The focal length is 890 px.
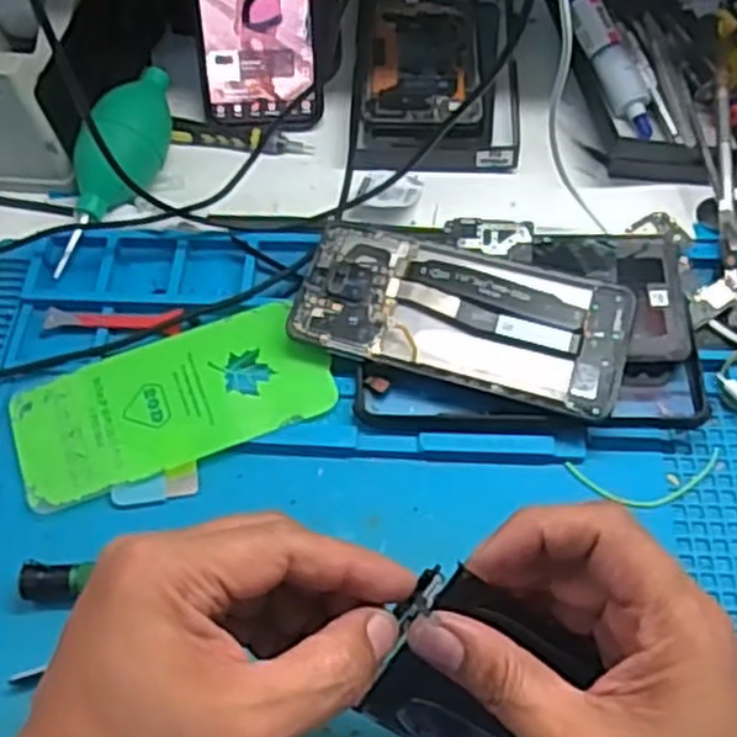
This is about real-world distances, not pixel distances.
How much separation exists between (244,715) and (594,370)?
0.787 feet

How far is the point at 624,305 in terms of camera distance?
442 mm

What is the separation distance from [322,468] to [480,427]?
0.260ft

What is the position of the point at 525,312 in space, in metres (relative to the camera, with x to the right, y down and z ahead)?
(0.077, -0.028, 0.440)

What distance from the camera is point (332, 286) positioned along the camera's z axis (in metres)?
0.455

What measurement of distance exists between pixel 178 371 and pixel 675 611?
10.53 inches

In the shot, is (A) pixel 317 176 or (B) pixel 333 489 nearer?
(B) pixel 333 489

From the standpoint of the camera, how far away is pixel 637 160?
1.725 ft

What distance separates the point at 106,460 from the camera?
1.401 feet

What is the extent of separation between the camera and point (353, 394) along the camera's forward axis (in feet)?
1.450

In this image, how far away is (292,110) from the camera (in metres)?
0.555

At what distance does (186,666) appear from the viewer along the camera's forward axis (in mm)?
266

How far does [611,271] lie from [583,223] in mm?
58

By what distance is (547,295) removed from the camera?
1.458ft

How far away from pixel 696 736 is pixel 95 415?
30.1 centimetres

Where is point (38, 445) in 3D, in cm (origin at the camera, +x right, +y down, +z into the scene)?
(-16.3, 3.8, 43.3)

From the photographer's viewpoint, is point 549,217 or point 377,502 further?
point 549,217

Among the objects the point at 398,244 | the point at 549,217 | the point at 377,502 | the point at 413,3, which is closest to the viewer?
the point at 377,502

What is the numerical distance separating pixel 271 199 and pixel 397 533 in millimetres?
224

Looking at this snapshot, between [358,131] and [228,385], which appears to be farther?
[358,131]

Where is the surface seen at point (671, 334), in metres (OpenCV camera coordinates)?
(0.151, -0.017, 0.449)

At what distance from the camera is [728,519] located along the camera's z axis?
16.46 inches

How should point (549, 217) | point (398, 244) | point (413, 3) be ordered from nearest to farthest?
point (398, 244)
point (549, 217)
point (413, 3)
